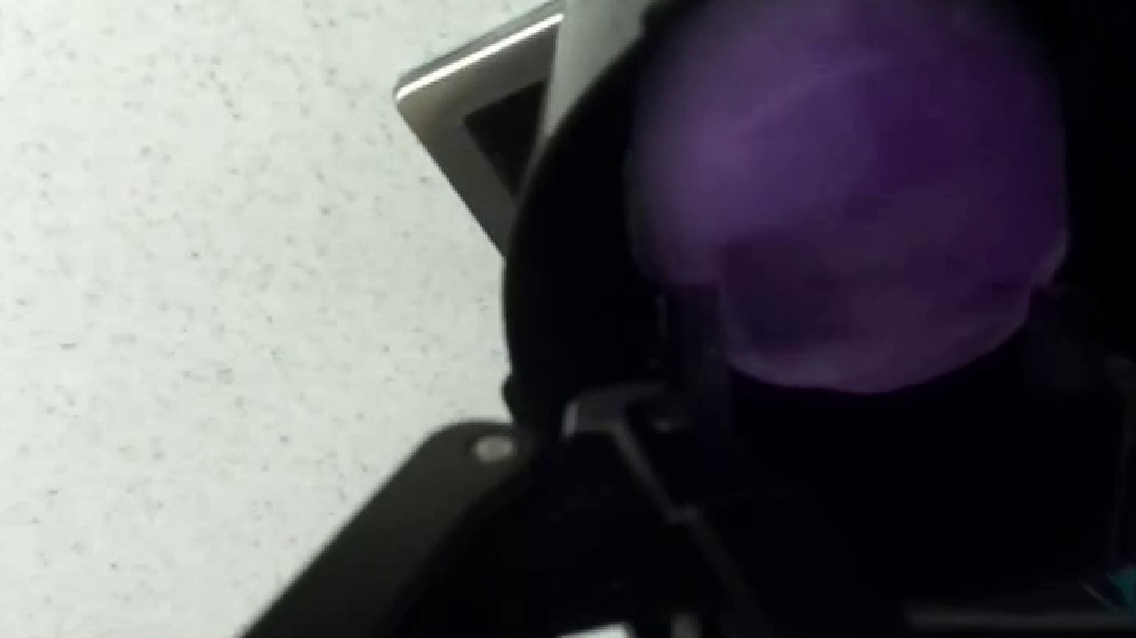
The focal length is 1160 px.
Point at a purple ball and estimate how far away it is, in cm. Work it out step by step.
Location: (850, 125)
Endpoints: (634, 179), (1063, 150)
Span in pixels = √((1063 - 634)² + (179 - 150)²) = 430 px
Real span ≈ 6.4 cm
Depth = focal length · real span / span in pixels = 1160 · 6.4 / 430 = 17.3 cm
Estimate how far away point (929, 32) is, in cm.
16.0
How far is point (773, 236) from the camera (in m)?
0.171
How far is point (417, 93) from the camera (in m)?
0.226
